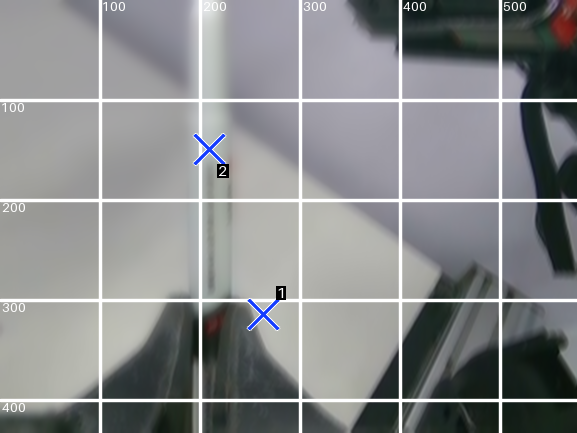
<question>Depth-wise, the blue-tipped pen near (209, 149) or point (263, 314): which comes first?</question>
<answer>blue-tipped pen near (209, 149)</answer>
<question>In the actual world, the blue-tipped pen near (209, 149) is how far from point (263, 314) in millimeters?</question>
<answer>412</answer>
